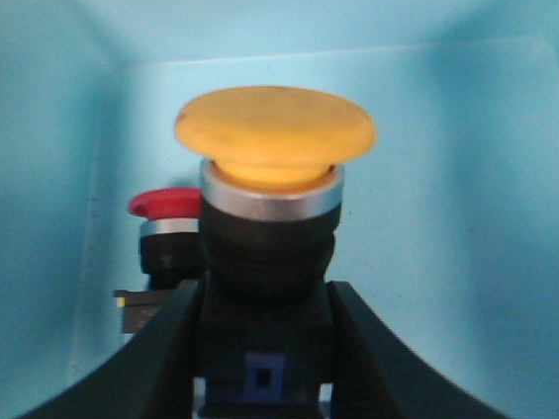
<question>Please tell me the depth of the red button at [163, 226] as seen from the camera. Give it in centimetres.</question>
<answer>18.1 centimeters from the camera.</answer>
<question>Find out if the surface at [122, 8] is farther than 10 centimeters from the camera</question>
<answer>yes</answer>
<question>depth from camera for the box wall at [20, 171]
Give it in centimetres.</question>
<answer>Close to 16.9 centimeters.</answer>
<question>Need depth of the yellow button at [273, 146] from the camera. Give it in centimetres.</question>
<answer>I'd estimate 8.1 centimeters.</answer>
